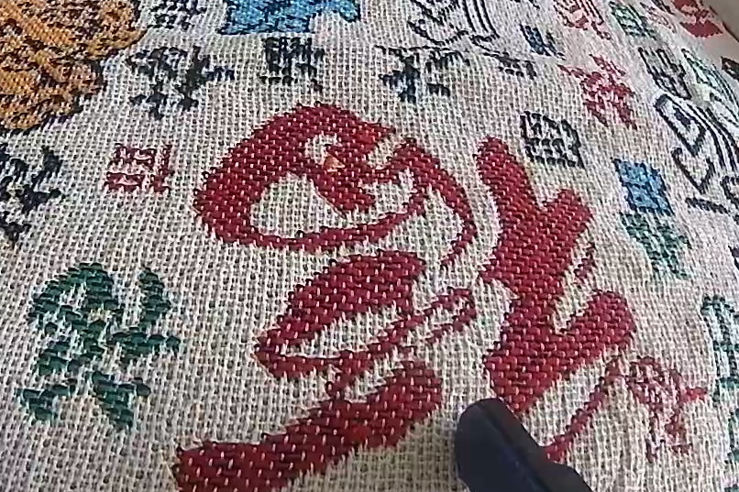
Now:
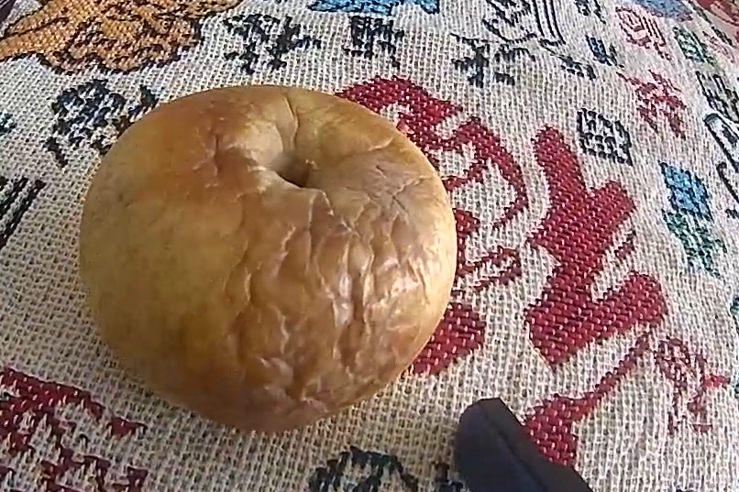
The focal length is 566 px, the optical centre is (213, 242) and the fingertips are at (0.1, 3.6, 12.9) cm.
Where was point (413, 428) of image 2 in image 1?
out of view
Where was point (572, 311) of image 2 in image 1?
[534, 348]
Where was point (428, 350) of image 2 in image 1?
[382, 420]
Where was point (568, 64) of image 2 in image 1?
[505, 63]
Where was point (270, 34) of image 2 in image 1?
[178, 69]
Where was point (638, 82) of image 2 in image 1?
[581, 72]
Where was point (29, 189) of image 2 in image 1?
out of view
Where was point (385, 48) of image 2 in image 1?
[305, 70]
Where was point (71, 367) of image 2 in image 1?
[3, 486]
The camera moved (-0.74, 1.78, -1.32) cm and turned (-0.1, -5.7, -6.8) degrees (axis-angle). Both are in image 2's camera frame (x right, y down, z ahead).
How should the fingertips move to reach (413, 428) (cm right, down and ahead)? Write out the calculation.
Match in image 1: out of view, so can't triangulate
Depth by eye ≈ 11.1 cm
Right of the camera ≈ 4.3 cm
Down from the camera ≈ 4.0 cm
Offset = (right, down, depth) - fingertips = (4.3, 4.0, 11.1) - (0.1, 3.6, 12.9) = (4.2, 0.4, -1.8) cm
If I closed now, would that point be between the fingertips? maybe
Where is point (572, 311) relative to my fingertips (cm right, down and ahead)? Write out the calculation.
Match in image 1: (534, 348)
Lens distortion: too large to triangulate
Depth by eye ≈ 12.6 cm
Right of the camera ≈ 9.4 cm
Down from the camera ≈ 1.8 cm
Offset = (right, down, depth) - fingertips = (9.4, 1.8, 12.6) - (0.1, 3.6, 12.9) = (9.3, -1.8, -0.3) cm
If I closed now, would that point be between the fingertips? no
